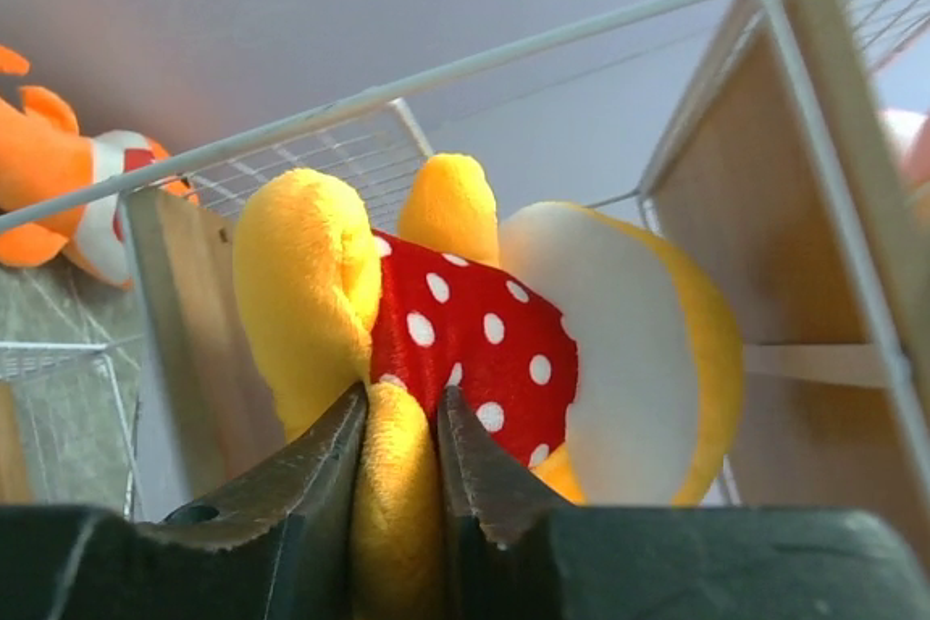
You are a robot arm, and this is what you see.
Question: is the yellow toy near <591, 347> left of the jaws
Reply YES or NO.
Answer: NO.

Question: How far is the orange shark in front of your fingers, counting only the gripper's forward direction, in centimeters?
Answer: It's 26 cm.

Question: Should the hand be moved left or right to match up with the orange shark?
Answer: Left for the orange shark.

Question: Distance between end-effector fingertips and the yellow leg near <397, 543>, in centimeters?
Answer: It measures 5 cm.

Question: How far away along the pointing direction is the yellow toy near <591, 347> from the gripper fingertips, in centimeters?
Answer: Close to 3 cm.

